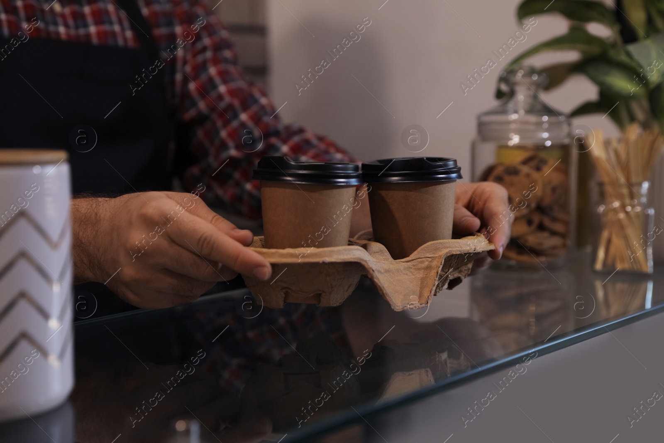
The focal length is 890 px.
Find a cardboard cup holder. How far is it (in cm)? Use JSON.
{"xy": [370, 262], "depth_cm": 75.1}
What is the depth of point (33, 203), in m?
0.590
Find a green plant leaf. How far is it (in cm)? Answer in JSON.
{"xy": [567, 44], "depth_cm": 119.8}
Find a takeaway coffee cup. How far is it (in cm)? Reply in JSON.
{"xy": [306, 201], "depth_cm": 73.2}
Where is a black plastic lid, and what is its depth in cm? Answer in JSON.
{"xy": [307, 171], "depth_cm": 72.6}
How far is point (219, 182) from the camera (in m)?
1.437
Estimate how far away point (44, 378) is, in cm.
60.4
